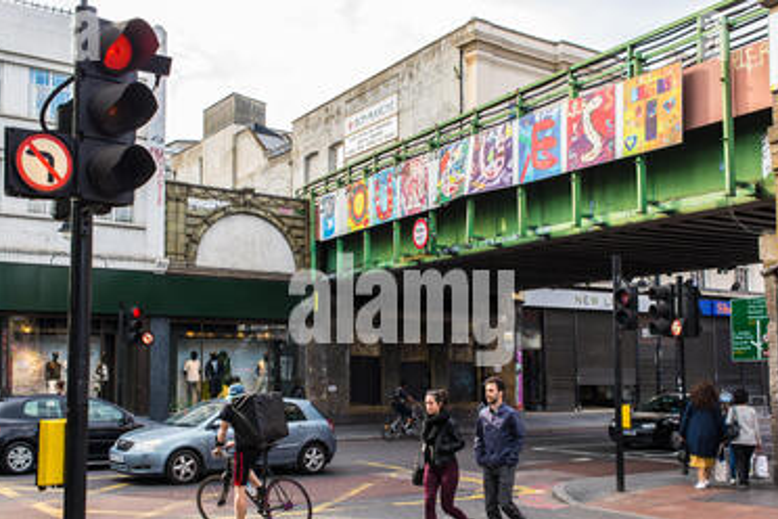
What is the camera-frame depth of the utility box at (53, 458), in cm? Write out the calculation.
Edge pixels: (52, 418), (50, 488)
Real size across the line of sight ≈ 37.3 cm
Size in the image = sqrt((52 - 50)^2 + (488 - 418)^2) = 70 px
Focal length ≈ 790 px
Depth = focal length * real size / size in the image = 790 * 37.3 / 70 = 421.0 cm
